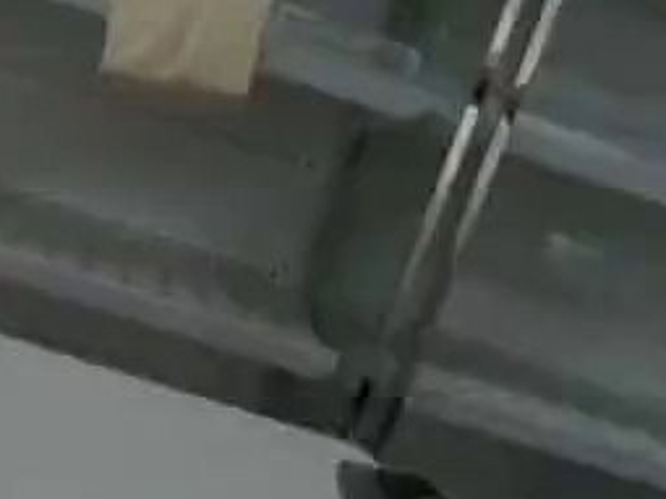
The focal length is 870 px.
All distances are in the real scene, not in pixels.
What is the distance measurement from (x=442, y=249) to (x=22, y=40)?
795 mm

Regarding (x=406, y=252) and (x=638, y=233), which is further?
(x=638, y=233)

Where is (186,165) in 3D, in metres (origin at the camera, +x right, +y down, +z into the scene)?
(-0.254, -0.144, 1.486)

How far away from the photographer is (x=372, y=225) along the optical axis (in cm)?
128.0

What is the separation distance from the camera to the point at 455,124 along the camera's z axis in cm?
108.3

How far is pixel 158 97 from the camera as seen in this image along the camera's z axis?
1458 millimetres

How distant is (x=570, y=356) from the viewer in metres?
1.648

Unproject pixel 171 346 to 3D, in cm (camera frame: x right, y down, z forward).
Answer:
(-28.4, 16.9, 149.5)

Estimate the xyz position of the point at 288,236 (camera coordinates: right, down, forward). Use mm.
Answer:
(-82, -22, 1538)

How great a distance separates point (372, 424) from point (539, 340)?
2.014 feet

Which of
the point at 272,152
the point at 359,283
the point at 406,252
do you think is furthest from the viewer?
the point at 272,152

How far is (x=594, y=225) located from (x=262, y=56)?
0.743 meters

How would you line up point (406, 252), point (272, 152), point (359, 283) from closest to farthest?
1. point (406, 252)
2. point (359, 283)
3. point (272, 152)

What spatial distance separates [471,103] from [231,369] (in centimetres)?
67.9

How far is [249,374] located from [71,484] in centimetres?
111.4

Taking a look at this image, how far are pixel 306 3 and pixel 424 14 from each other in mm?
221

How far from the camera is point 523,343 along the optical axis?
63.97 inches

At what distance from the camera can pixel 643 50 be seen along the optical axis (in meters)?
1.579

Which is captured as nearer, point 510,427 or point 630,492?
point 510,427

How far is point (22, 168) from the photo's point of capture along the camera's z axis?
1.441 m

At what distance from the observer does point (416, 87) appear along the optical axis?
3.972ft

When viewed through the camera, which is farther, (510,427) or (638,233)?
(638,233)

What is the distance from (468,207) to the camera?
3.562ft
